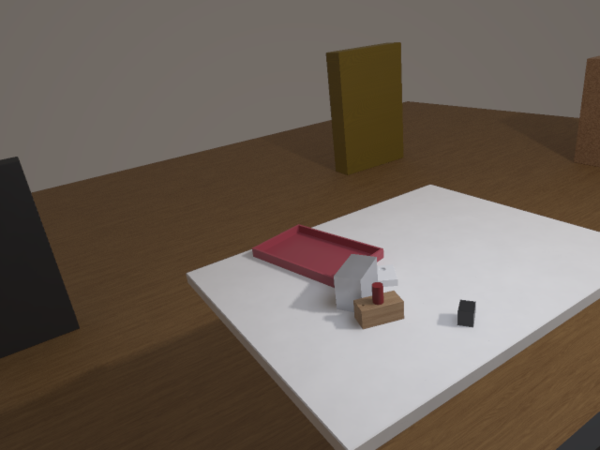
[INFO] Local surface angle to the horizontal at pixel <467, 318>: 90°
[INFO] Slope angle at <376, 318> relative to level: 90°
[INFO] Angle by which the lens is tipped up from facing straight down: 67°
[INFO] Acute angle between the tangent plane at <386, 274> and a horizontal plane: 3°
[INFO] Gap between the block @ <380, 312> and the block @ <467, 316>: 0.10 metres
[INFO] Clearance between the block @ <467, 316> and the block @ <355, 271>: 0.17 metres
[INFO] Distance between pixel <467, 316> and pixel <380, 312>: 0.15 metres
